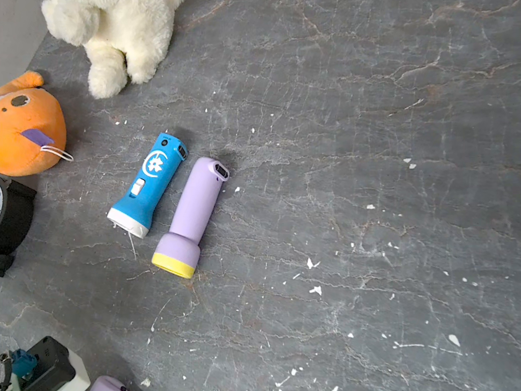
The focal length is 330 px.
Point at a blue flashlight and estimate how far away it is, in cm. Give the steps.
Position in the image: (134, 208)
Opposite edges: (124, 228), (177, 139)
Apparent span = √((177 − 124)² + (228 − 139)²) = 104 px
True span ≈ 11.3 cm
Depth = focal length × true span / apparent span = 330 × 11.3 / 104 = 35.9 cm
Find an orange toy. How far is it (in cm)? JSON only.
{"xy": [21, 131], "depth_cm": 41.0}
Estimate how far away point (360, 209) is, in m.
0.316
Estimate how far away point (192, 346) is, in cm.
34.0
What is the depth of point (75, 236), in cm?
43.8
